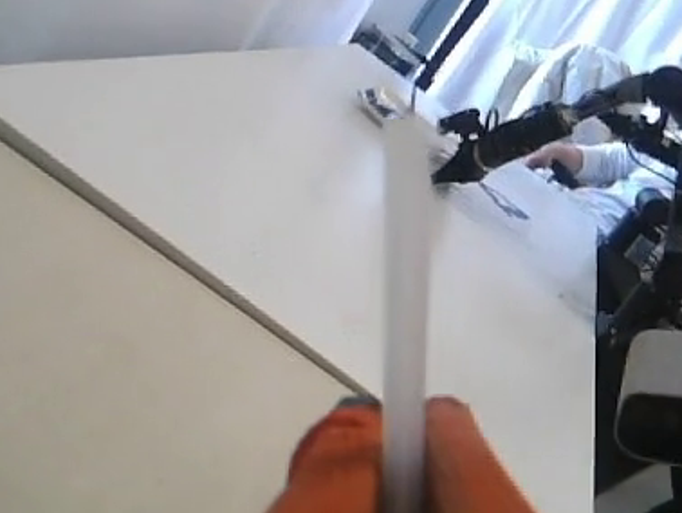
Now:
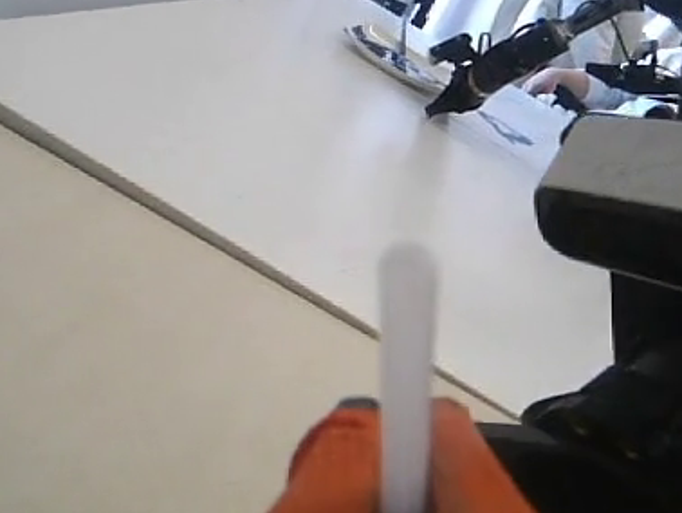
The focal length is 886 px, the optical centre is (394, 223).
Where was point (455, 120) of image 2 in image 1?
[456, 189]
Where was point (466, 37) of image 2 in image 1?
[475, 111]
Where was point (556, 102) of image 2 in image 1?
[553, 177]
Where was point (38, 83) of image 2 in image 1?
[72, 128]
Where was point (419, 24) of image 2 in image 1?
[424, 86]
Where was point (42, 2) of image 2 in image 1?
[76, 45]
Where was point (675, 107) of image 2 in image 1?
[669, 195]
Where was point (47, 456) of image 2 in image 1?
[68, 494]
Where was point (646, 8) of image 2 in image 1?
[648, 100]
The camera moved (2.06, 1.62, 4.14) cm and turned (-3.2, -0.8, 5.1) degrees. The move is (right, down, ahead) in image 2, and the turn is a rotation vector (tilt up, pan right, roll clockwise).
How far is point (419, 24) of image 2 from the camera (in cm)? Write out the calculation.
Same point in image 1: (424, 86)
Lens distortion: small
With the camera's turn undone = (424, 86) rotated by (3.2, 0.8, -5.1) degrees = (422, 32)
Parallax in y = 32 − 24 = 8 px, too small to triangulate
Depth by eye ≈ 355.7 cm
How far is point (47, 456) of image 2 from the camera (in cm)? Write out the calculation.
Same point in image 1: (68, 494)
Lens distortion: small
With the camera's turn undone = (68, 494) rotated by (3.2, 0.8, -5.1) degrees = (110, 466)
Parallax in x = 110 − 47 = 63 px
Pixels from centre = 110 − 394 = -284 px
Depth = (focal length × move right − pixels from centre × move ahead) / parallax = (886 × 2.06 − (-284) × 4.14) / 63 = (1825.16 − (-1175.76)) / 63 = 3000.92 / 63 = 47.6 cm
